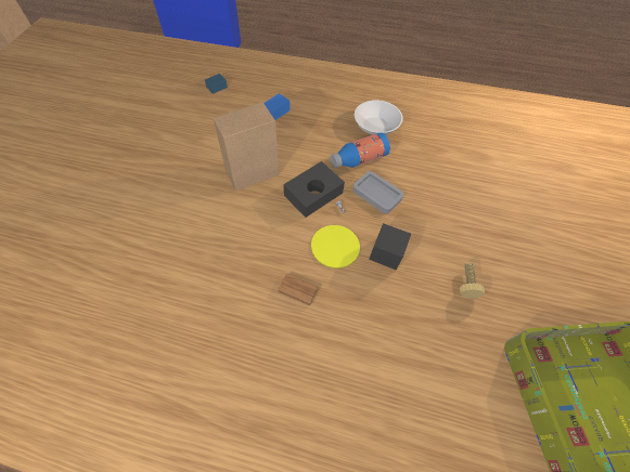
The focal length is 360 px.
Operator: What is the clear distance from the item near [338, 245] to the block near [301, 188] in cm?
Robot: 4.1 cm
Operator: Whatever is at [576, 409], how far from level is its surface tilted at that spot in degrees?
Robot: 0 degrees
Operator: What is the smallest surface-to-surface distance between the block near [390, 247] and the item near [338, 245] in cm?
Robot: 2.1 cm
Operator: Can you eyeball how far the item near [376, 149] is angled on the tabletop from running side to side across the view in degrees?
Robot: 26 degrees
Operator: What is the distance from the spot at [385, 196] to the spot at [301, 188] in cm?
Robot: 17.8 cm
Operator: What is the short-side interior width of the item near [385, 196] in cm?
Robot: 4.6 cm
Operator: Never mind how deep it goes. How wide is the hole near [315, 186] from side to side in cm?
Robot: 3.7 cm
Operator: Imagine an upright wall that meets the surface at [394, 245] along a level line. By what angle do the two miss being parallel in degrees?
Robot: 90 degrees
